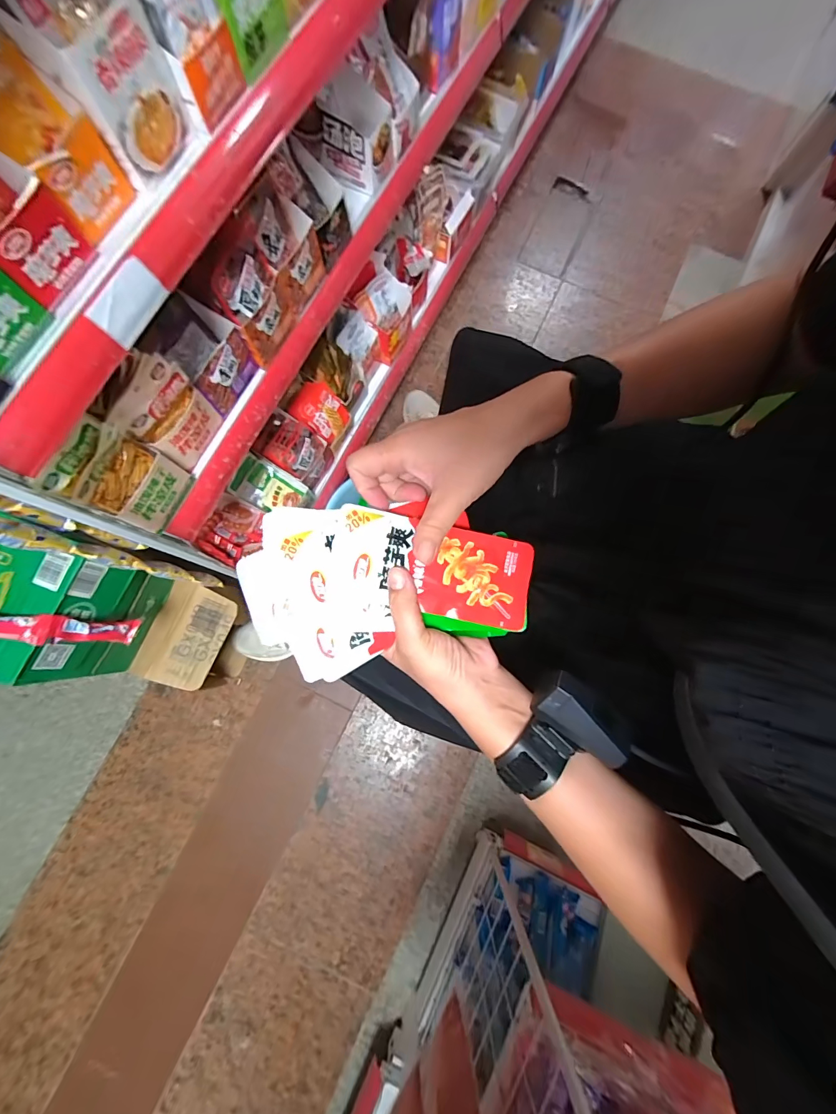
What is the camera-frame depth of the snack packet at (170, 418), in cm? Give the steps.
Edge pixels: (112, 378), (213, 438)
True size across the line of sight ≈ 15.0 cm
Size in the image = √((213 − 112)² + (438 − 378)²) = 117 px
Focal length ≈ 400 px
Distance = focal length × true size / size in the image = 400 × 15.0 / 117 = 51.3 cm
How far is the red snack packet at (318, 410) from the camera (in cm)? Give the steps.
Edge pixels: (298, 391), (346, 431)
True size across the line of sight ≈ 13.1 cm
Size in the image = √((346 − 298)² + (431 − 391)²) = 62 px
Distance = focal length × true size / size in the image = 400 × 13.1 / 62 = 84.5 cm
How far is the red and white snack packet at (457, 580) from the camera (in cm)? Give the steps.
Edge pixels: (409, 561), (533, 561)
True size across the line of sight ≈ 9.4 cm
Size in the image = 533 − 409 = 124 px
Distance = focal length × true size / size in the image = 400 × 9.4 / 124 = 30.3 cm
